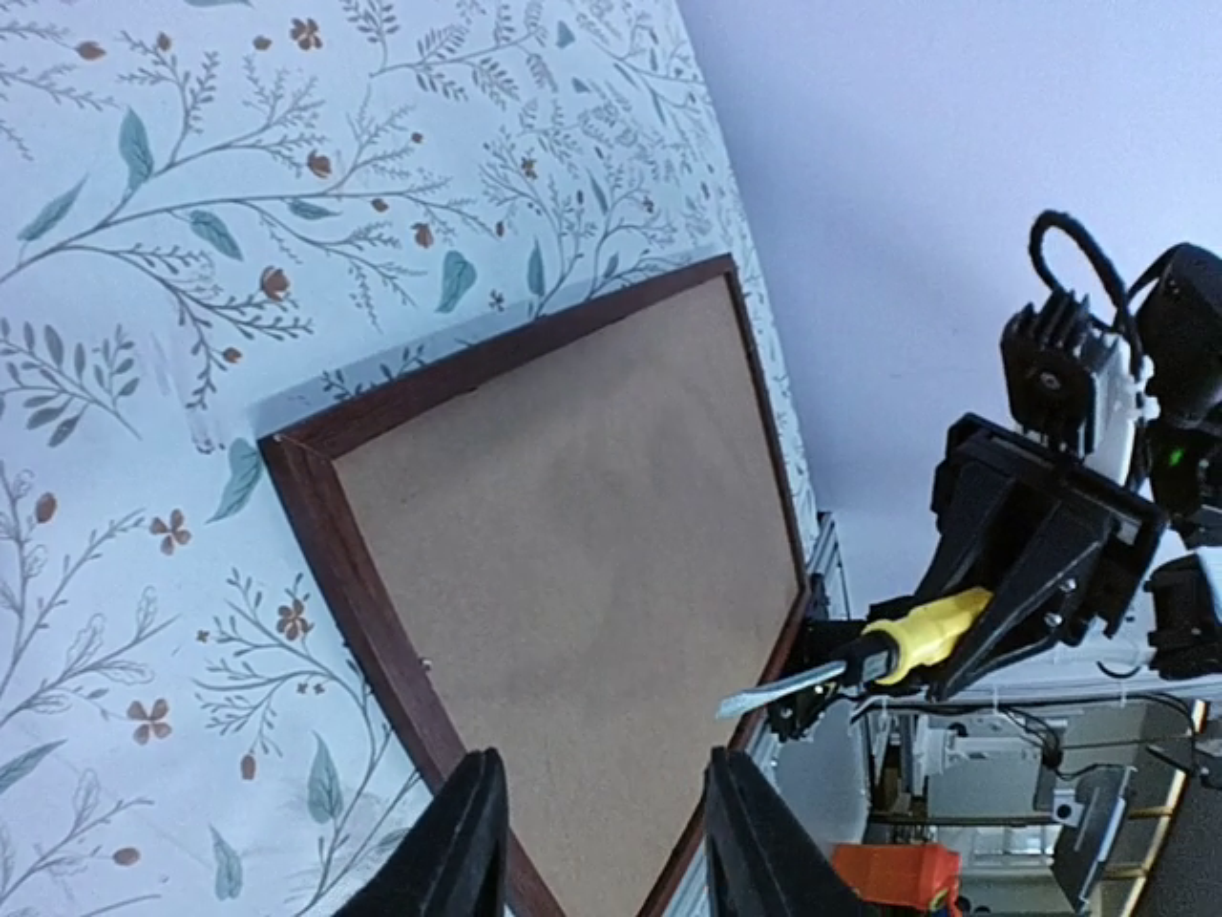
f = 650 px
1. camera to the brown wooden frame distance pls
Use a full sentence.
The brown wooden frame appears at a camera distance of 18.2cm.
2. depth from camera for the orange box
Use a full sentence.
The orange box lies at roughly 61.6cm from the camera.
